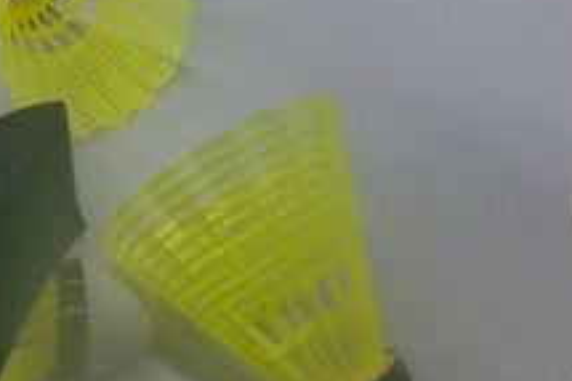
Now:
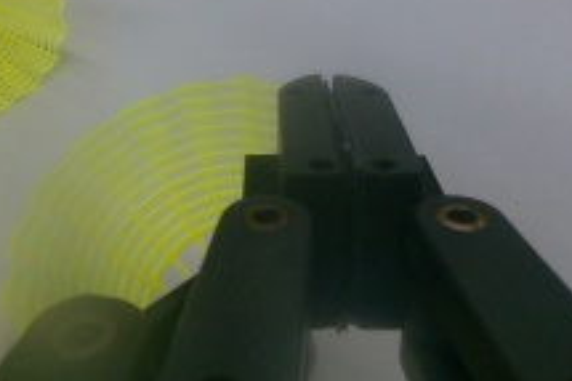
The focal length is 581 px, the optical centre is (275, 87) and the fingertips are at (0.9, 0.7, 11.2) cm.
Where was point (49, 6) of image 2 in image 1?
[170, 12]
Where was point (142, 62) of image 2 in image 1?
[264, 80]
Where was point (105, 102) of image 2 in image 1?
[227, 123]
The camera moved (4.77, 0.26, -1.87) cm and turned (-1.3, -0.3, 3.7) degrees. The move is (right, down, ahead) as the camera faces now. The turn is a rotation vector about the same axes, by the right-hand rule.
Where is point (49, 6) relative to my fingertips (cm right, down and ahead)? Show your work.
Match in image 1: (170, 12)
Lens distortion: small
Corrected for the turn = (170, 12) rotated by (1.3, 0.3, -3.7) degrees = (168, 6)
Disparity in x = 168 − 49 = 119 px
Pixels from centre = 168 − 275 = -107 px
Depth = (focal length × move right − pixels from centre × move ahead) / disparity = (581 × 4.77 − (-107) × (-1.87)) / 119 = (2771.37 − 200.09) / 119 = 2571.28 / 119 = 21.6 cm
Right of the camera = (x − centre x) × depth / focal length = (49 − 275) × 21.6 / 581 = -8.4 cm
Down from the camera = (y − centre y) × depth / focal length = (6 − 87) × 21.6 / 581 = -3.0 cm
Offset = (right, down, depth) − fingertips = (-8.4, -3.0, 21.6) − (0.9, 0.7, 11.2) = (-9.3, -3.7, 10.4) cm
Between the fingers? no
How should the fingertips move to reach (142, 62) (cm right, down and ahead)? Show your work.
Match in image 1: (264, 80)
Lens distortion: small
Corrected for the turn = (264, 80) rotated by (1.3, 0.3, -3.7) degrees = (266, 67)
Disparity in x = 266 − 142 = 124 px
Pixels from centre = 266 − 275 = -9 px
Depth = (focal length × move right − pixels from centre × move ahead) / disparity = (581 × 4.77 − (-9) × (-1.87)) / 124 = (2771.37 − 16.83) / 124 = 2754.54 / 124 = 22.2 cm
Right of the camera = (x − centre x) × depth / focal length = (142 − 275) × 22.2 / 581 = -5.1 cm
Down from the camera = (y − centre y) × depth / focal length = (62 − 87) × 22.2 / 581 = -1.0 cm
Offset = (right, down, depth) − fingertips = (-5.1, -1.0, 22.2) − (0.9, 0.7, 11.2) = (-6.0, -1.7, 11.0) cm
Between the fingers? no
